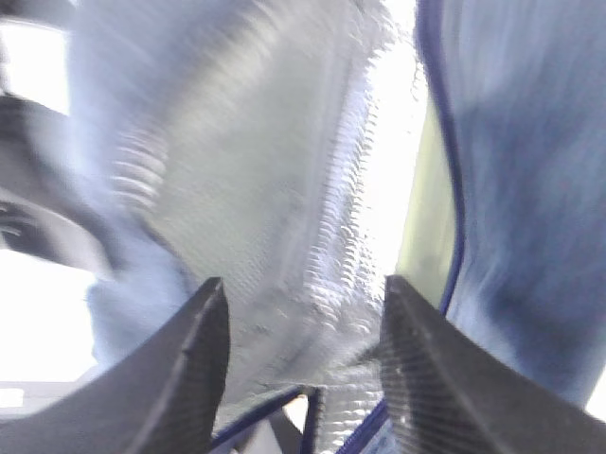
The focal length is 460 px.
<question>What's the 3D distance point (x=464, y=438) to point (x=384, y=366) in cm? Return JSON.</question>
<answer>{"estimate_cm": 4.8}</answer>
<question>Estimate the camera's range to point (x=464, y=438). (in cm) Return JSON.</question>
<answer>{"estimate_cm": 6.3}</answer>
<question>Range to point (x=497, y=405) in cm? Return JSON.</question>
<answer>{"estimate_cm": 6.6}</answer>
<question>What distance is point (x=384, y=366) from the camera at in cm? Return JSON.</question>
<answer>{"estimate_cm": 11.0}</answer>
